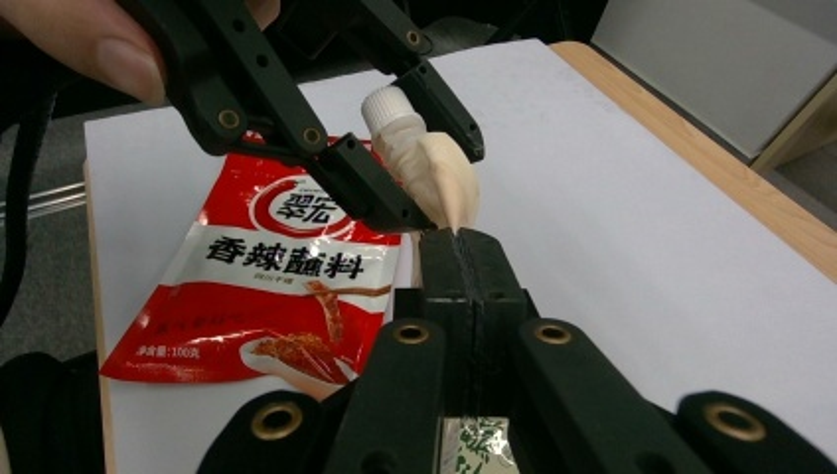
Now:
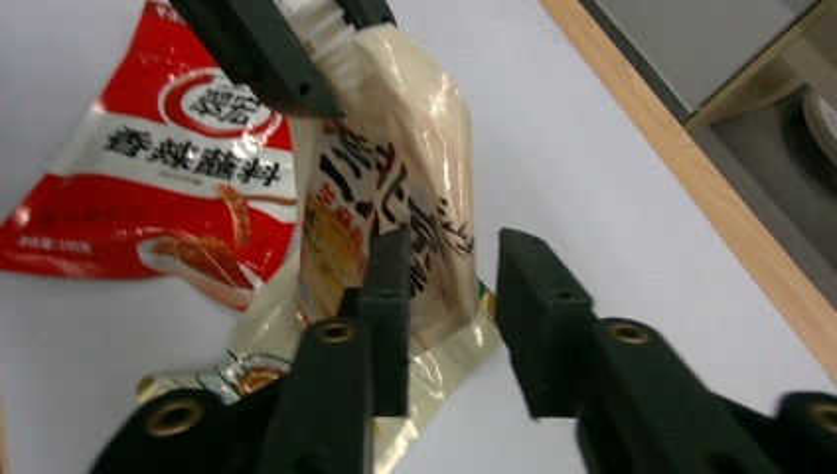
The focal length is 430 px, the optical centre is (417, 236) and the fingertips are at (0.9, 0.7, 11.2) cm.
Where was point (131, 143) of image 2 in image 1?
[228, 250]
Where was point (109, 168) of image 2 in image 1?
[211, 275]
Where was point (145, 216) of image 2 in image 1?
[245, 318]
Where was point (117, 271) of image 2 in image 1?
[223, 374]
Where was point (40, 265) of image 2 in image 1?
[156, 373]
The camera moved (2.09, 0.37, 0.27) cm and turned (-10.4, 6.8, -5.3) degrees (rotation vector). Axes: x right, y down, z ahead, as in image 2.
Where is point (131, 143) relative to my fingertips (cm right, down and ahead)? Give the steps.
Match in image 1: (228, 250)
Lens distortion: small, but the point shifts too little to triangulate reliably
Estimated depth ≈ 27.9 cm
Right of the camera ≈ -18.8 cm
Down from the camera ≈ -6.1 cm
Offset = (right, down, depth) - fingertips = (-18.8, -6.1, 27.9) - (0.9, 0.7, 11.2) = (-19.7, -6.8, 16.7) cm
Would the fingertips close on that exact spot? no
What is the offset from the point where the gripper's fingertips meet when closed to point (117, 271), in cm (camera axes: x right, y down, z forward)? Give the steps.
Match in image 1: (223, 374)
Lens distortion: small
With the camera's turn undone = (223, 374) rotated by (10.4, -6.8, 5.3) degrees = (158, 277)
Disparity in x = 158 - 117 = 41 px
Pixels from centre = 158 - 417 = -259 px
Depth = (focal length * move right - pixels from centre * move ahead) / disparity = (430 * 2.09 - (-259) * 0.27) / 41 = (898.7 - (-69.93)) / 41 = 968.63 / 41 = 23.6 cm
Right of the camera ≈ -16.7 cm
Down from the camera ≈ 2.0 cm
Offset = (right, down, depth) - fingertips = (-16.7, 2.0, 23.6) - (0.9, 0.7, 11.2) = (-17.6, 1.3, 12.4) cm
Would the fingertips close on that exact spot? no
